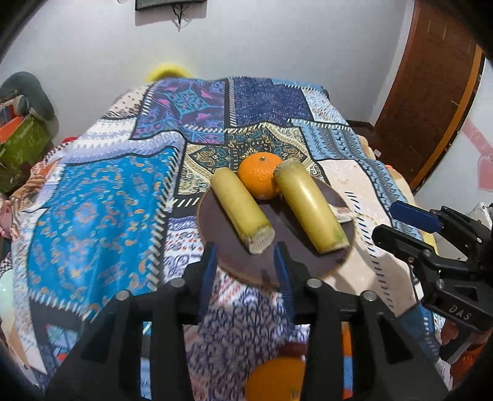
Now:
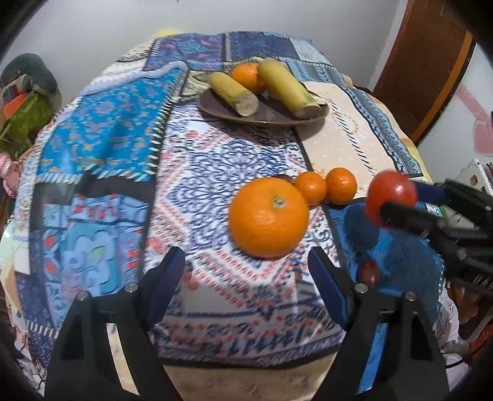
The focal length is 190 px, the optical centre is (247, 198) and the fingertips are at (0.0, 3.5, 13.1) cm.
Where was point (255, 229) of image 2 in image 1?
out of view
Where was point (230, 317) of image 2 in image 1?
out of view
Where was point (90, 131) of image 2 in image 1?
[73, 250]
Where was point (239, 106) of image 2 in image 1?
[251, 246]
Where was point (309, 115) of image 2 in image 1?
[335, 252]
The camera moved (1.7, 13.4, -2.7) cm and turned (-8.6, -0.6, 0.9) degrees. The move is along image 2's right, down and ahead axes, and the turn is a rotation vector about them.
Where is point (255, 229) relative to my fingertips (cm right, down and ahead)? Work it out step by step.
Match in image 1: out of view, so can't triangulate
Depth ~ 12.5 cm
Right of the camera = (x - centre x) * depth / focal length = (255 - 247) * 12.5 / 190 = 0.5 cm
Down from the camera = (y - centre y) * depth / focal length = (229 - 198) * 12.5 / 190 = 2.0 cm
From the fingertips = (right, down, depth) - fingertips = (0.5, 2.0, 12.5) - (0.0, 3.5, 13.1) = (0.5, -1.5, -0.6) cm
Between the fingers? maybe
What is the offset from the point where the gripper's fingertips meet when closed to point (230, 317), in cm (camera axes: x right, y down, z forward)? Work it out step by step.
Match in image 1: out of view, so can't triangulate
Depth ~ 11.7 cm
Right of the camera ~ -1.2 cm
Down from the camera ~ 8.5 cm
From the fingertips = (right, down, depth) - fingertips = (-1.2, 8.5, 11.7) - (0.0, 3.5, 13.1) = (-1.2, 5.0, -1.4) cm
Between the fingers? no
